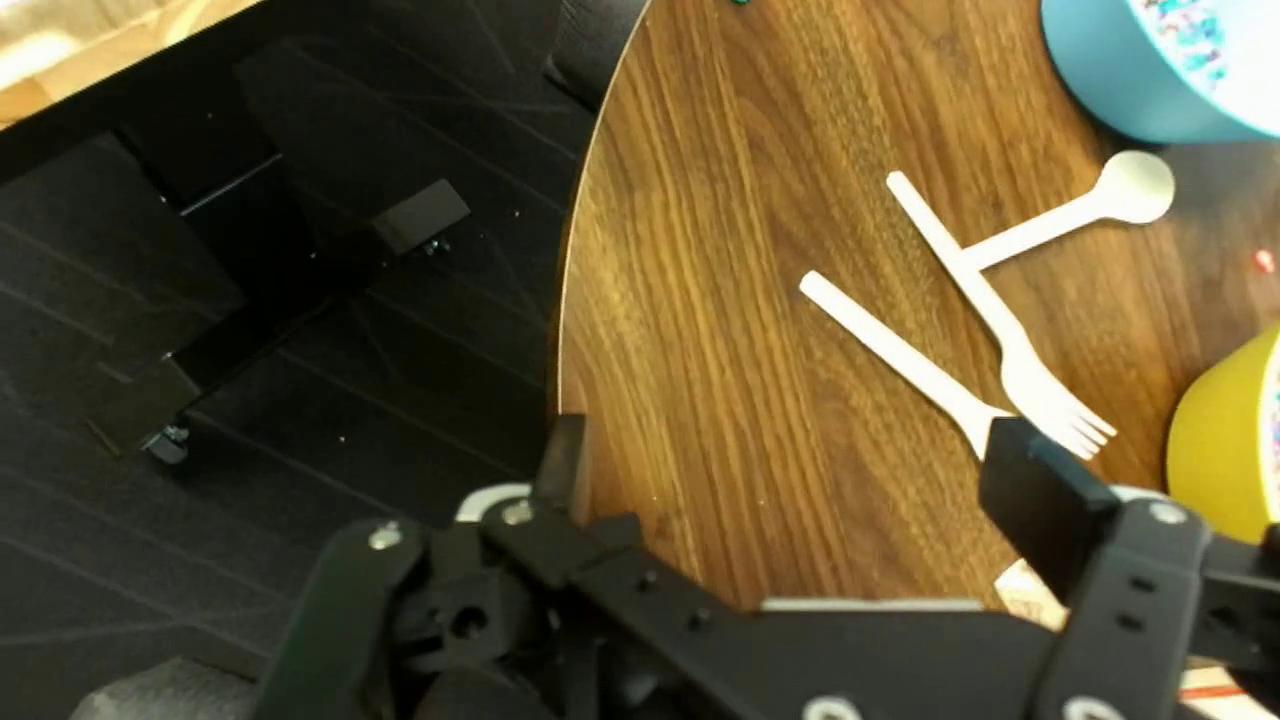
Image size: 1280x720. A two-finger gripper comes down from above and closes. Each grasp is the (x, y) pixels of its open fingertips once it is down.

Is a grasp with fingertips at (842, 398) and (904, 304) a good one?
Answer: No

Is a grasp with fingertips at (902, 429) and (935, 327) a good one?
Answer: Yes

